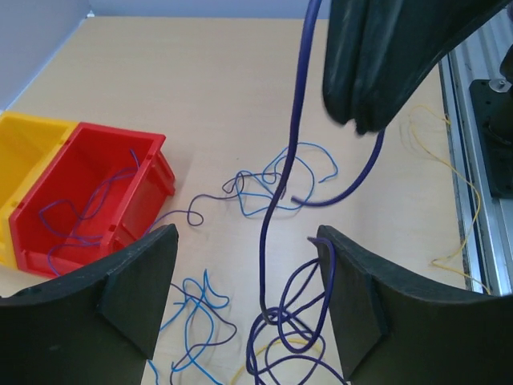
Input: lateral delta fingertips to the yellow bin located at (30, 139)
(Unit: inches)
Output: Approximately 12.3 inches left.
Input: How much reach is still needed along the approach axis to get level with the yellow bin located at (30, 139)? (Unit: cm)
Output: 25.6 centimeters from the fingertips.
